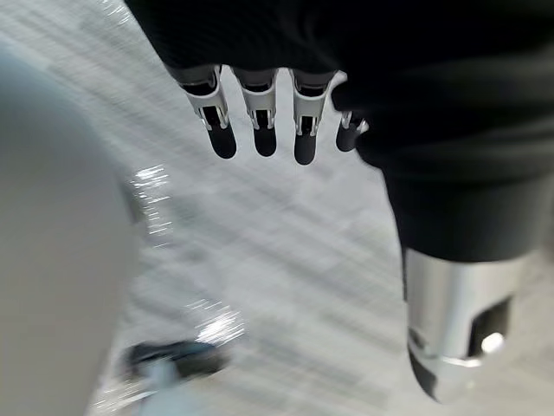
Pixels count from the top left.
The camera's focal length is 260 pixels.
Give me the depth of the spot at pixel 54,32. 51.6 cm
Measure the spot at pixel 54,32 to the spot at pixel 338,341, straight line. 87.2 cm
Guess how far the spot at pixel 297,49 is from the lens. 7.4 cm
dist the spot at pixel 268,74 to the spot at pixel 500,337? 13.1 cm
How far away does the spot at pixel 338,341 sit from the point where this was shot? 58.9 cm
